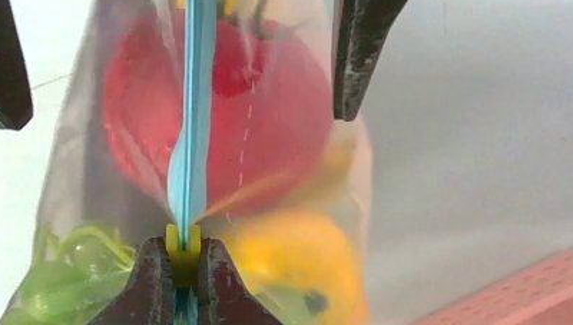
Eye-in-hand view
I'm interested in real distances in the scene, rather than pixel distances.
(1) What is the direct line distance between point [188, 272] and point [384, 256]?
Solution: 32.2 centimetres or so.
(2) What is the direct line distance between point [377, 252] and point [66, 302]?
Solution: 28.5 centimetres or so.
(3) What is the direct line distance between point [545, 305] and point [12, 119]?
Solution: 31.0 centimetres or so.
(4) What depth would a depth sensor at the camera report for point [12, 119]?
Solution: Estimated at 14.6 centimetres.
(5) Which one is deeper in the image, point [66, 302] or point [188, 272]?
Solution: Point [66, 302] sits farther back.
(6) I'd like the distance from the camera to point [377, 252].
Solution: Point [377, 252] sits about 42.2 centimetres away.
